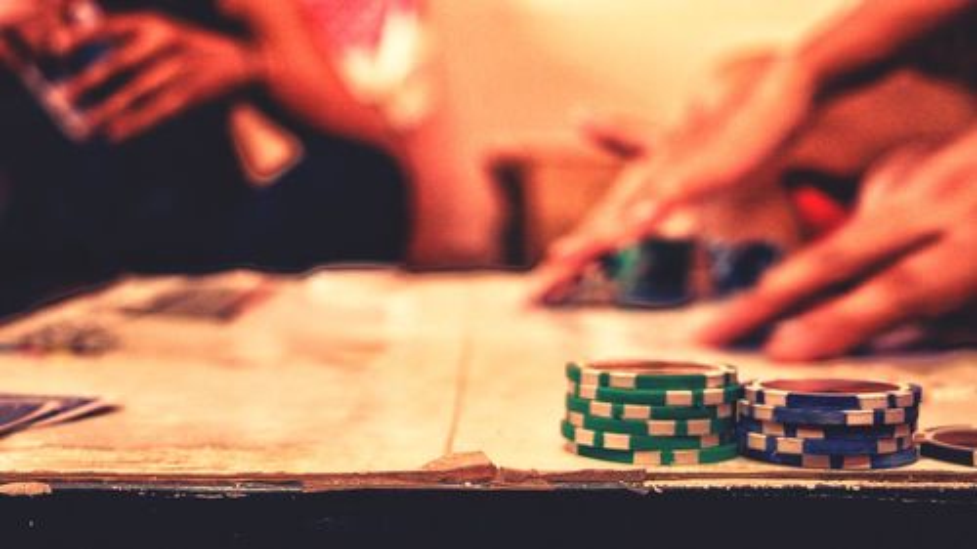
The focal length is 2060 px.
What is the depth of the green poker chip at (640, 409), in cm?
44.8
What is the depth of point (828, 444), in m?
0.437
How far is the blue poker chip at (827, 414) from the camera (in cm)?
43.8
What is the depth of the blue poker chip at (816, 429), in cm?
43.8
